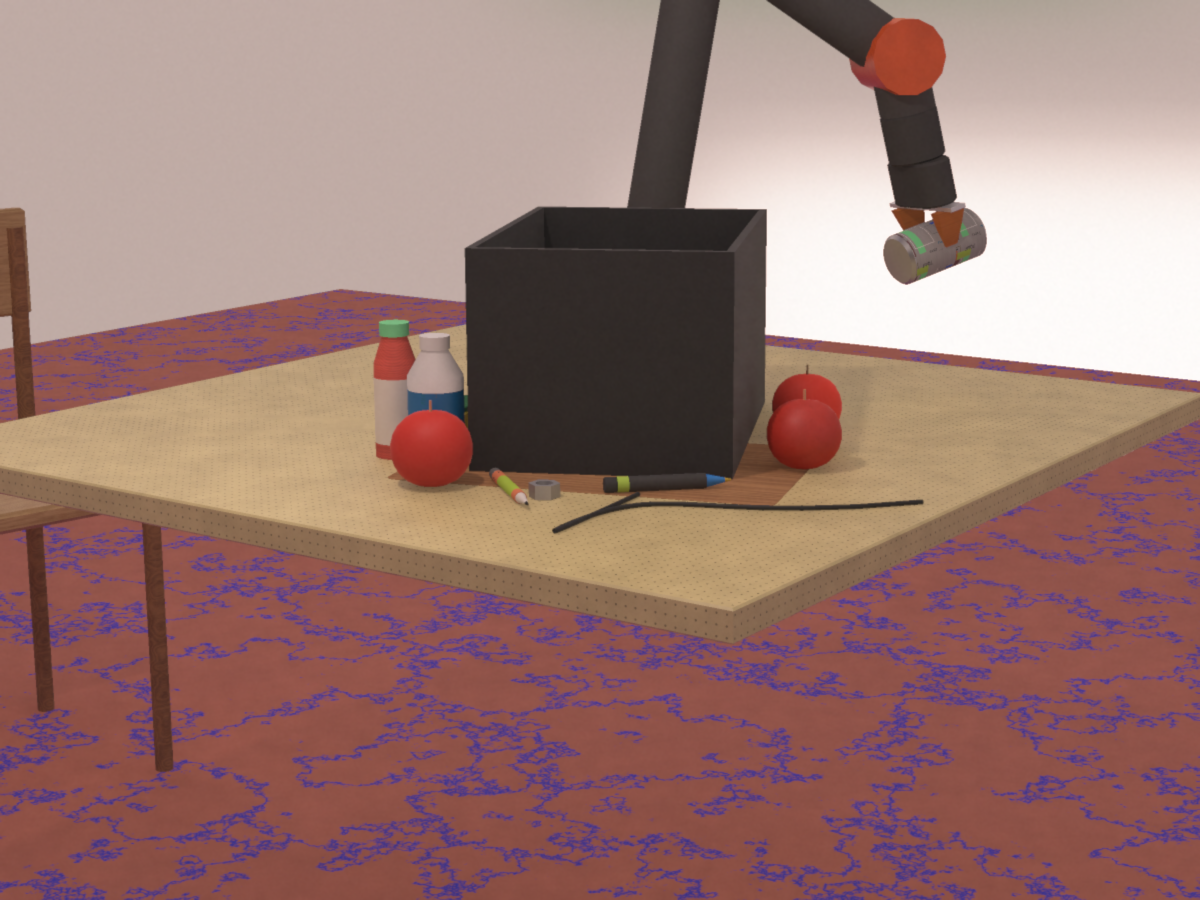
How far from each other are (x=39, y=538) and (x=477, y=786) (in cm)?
87.6

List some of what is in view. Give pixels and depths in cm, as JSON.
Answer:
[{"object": "nut", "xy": [544, 489], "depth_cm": 194.3}, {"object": "can", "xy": [930, 251], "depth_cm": 262.1}]

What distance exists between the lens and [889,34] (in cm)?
253.3

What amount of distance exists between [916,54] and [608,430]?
0.787 meters

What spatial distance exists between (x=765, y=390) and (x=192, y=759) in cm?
133.6

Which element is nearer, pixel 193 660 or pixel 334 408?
pixel 334 408

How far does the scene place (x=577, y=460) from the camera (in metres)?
2.041

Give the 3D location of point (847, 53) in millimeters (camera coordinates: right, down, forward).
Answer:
(303, -486, 2570)

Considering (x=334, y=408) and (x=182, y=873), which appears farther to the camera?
(x=182, y=873)

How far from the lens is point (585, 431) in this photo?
2034mm

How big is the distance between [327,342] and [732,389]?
5.271 meters

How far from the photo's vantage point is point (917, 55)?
8.351 ft

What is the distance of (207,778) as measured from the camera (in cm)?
325.1

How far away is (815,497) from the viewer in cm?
195.1

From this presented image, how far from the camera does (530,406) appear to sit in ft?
6.683

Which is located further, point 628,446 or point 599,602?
point 628,446

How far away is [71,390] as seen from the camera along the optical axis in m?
6.341

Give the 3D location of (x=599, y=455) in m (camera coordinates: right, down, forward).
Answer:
(0.000, 0.005, 2.037)
